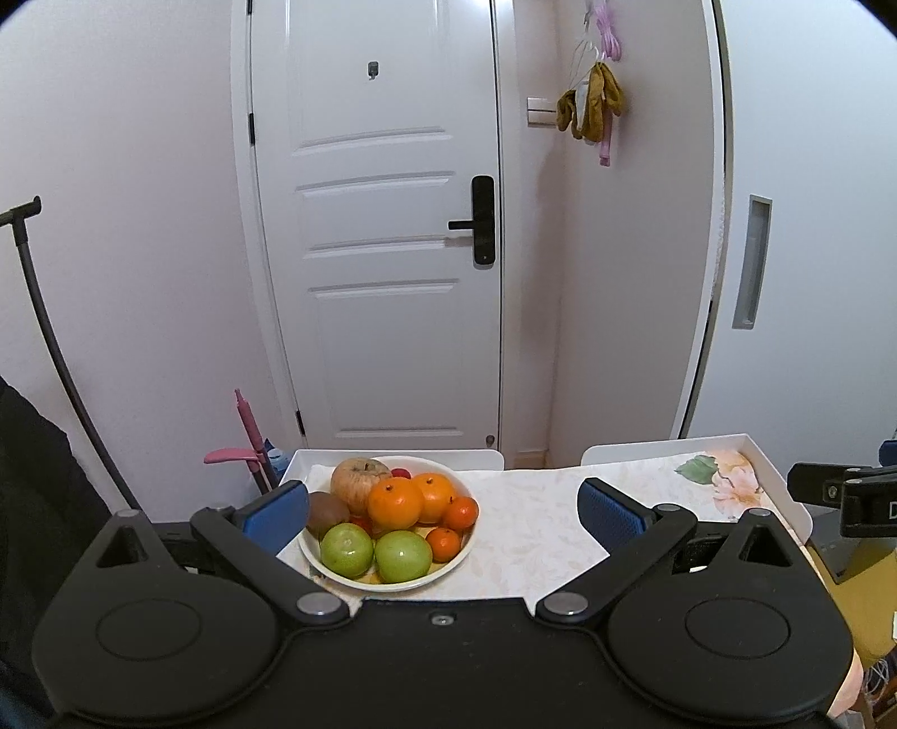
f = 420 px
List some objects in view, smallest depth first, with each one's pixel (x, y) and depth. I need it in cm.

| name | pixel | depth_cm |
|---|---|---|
| green apple | [401, 556] | 36.6 |
| green apple | [346, 549] | 36.9 |
| orange fruit | [394, 503] | 39.5 |
| orange fruit | [445, 543] | 39.8 |
| white bowl | [309, 545] | 40.3 |
| brown kiwi | [326, 511] | 40.5 |
| orange fruit | [462, 512] | 41.4 |
| red apple | [351, 481] | 43.4 |
| orange fruit | [437, 490] | 44.5 |
| white light switch | [540, 111] | 101.9 |
| white door | [375, 120] | 105.7 |
| black door handle | [482, 225] | 119.3 |

